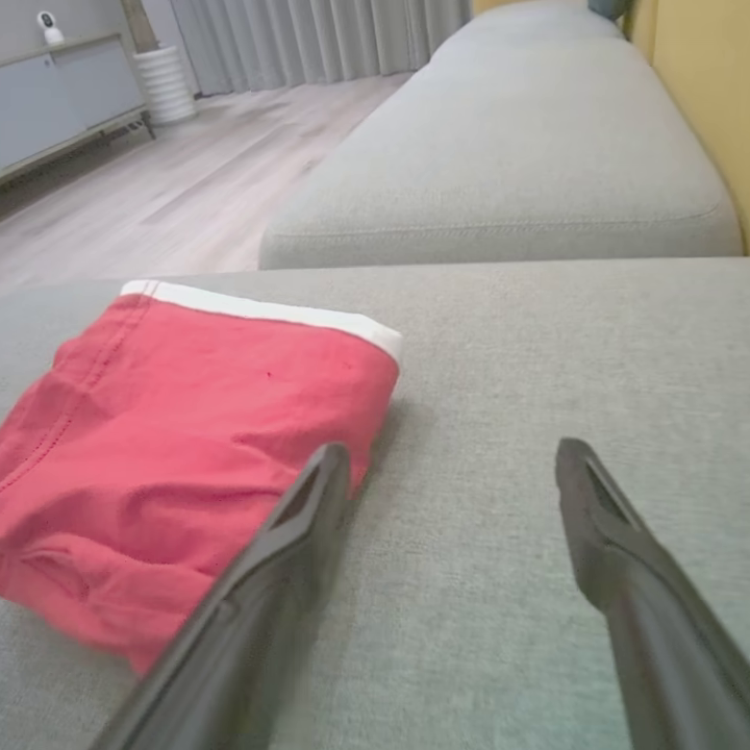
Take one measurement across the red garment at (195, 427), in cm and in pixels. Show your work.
Actual size ≈ 16.7 cm
Opposite edges: (11, 600), (321, 310)
Size in the image = √((321 − 11)² + (600 − 310)²) = 424 px
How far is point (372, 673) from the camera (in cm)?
17.3
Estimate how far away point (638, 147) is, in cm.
61.5
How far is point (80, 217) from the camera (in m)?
1.880
